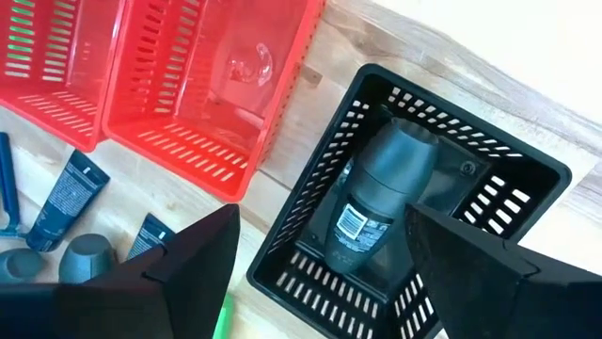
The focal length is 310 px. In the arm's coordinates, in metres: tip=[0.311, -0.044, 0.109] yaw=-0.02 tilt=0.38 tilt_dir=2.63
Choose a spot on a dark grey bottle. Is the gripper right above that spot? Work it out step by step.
Dark grey bottle: at (391, 169)
Going straight down, the gripper lands at: (360, 177)
Gap right in the picture ≈ 0.018 m
Gap up in the picture ≈ 0.006 m
Picture right, in the arm's axes = (cos(yaw), sin(yaw)) = (cos(-0.02), sin(-0.02)) = (1.000, -0.020)
Picture up, in the arm's axes = (-sin(yaw), cos(yaw)) = (0.020, 1.000)
Move = gap right · picture right + gap up · picture up = 0.018 · (1.000, -0.020) + 0.006 · (0.020, 1.000) = (0.018, 0.006) m
Goal = tip + move = (0.311, -0.044) + (0.018, 0.006) = (0.329, -0.038) m
Length of the move = √(0.018² + 0.006²) = 0.019 m
Lined up (within 0.02 m)? 0.019 < 0.02, so yes
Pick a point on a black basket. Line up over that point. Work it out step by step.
Black basket: at (352, 309)
Going straight down, the gripper lands at: (360, 177)
Gap right in the picture ≈ -0.003 m
Gap up in the picture ≈ -0.097 m
Picture right, in the arm's axes = (cos(yaw), sin(yaw)) = (cos(-0.02), sin(-0.02)) = (1.000, -0.020)
Picture up, in the arm's axes = (-sin(yaw), cos(yaw)) = (0.020, 1.000)
Move = gap right · picture right + gap up · picture up = -0.003 · (1.000, -0.020) + (-0.097) · (0.020, 1.000) = (-0.005, -0.097) m
Goal = tip + move = (0.311, -0.044) + (-0.005, -0.097) = (0.306, -0.141) m
Length of the move = √((-0.005)² + (-0.097)²) = 0.097 m
Lined up before the move (within 0.02 m)? 0.097 ≥ 0.02, so no
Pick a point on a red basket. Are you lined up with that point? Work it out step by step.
Red basket: at (210, 56)
Going straight down, the gripper lands at: (360, 177)
Gap right in the picture ≈ -0.123 m
Gap up in the picture ≈ 0.080 m
Picture right, in the arm's axes = (cos(yaw), sin(yaw)) = (cos(-0.02), sin(-0.02)) = (1.000, -0.020)
Picture up, in the arm's axes = (-sin(yaw), cos(yaw)) = (0.020, 1.000)
Move = gap right · picture right + gap up · picture up = -0.123 · (1.000, -0.020) + 0.080 · (0.020, 1.000) = (-0.121, 0.082) m
Goal = tip + move = (0.311, -0.044) + (-0.121, 0.082) = (0.190, 0.038) m
Length of the move = √((-0.121)² + 0.082²) = 0.146 m
Lined up (within 0.02 m)? 0.146 ≥ 0.02, so no
